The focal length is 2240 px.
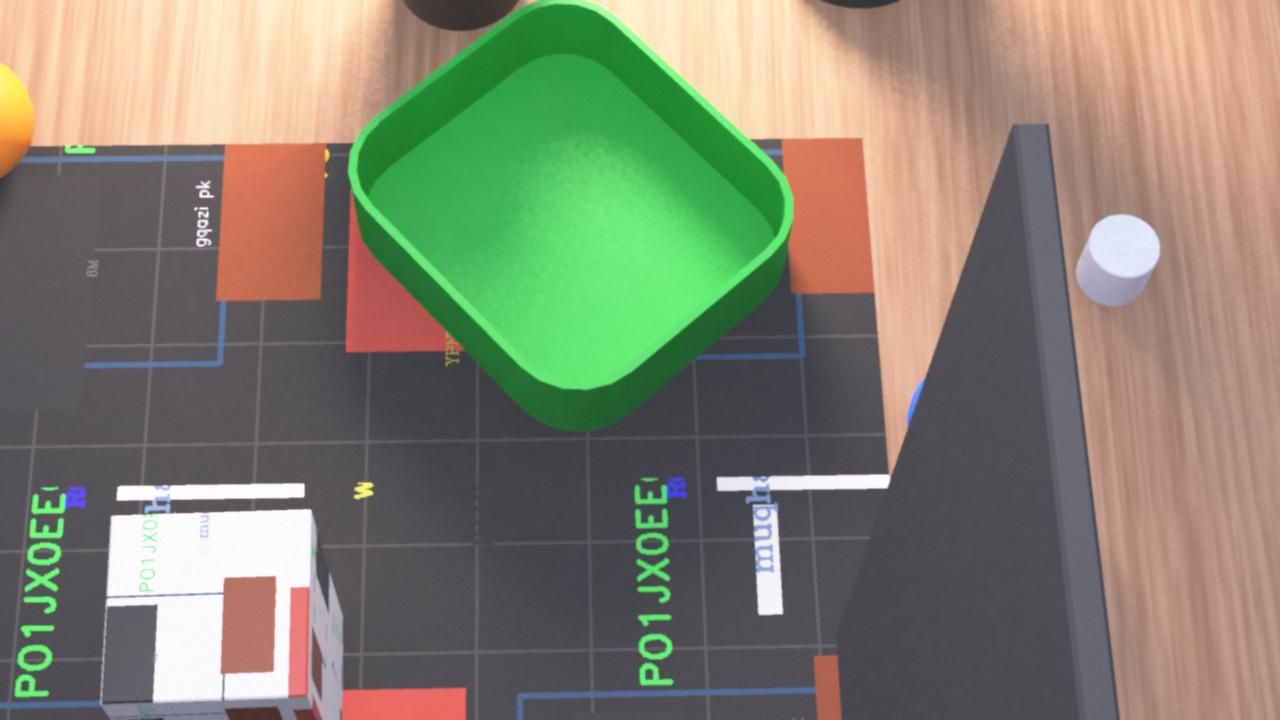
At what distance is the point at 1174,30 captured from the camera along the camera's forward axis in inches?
42.72

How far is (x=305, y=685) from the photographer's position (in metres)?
0.803

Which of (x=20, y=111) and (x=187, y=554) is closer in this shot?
(x=187, y=554)

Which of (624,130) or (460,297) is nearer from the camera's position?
(460,297)

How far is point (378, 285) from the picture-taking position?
3.331ft

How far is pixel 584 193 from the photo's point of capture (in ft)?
3.394

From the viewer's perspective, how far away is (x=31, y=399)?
987 millimetres

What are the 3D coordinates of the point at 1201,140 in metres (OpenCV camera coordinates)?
(0.266, -0.104, 1.059)

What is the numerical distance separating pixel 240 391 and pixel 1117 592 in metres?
0.393

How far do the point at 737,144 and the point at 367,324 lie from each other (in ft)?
0.607

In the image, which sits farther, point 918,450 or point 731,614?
point 731,614

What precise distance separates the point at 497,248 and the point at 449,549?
0.146m

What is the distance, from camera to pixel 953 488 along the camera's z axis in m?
0.576

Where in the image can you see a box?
(221,619)

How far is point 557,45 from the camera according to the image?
105.9 cm

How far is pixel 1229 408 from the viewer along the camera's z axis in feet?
3.285

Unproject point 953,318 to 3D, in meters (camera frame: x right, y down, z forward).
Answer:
(0.080, -0.011, 0.572)

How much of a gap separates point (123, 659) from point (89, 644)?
14.4 cm
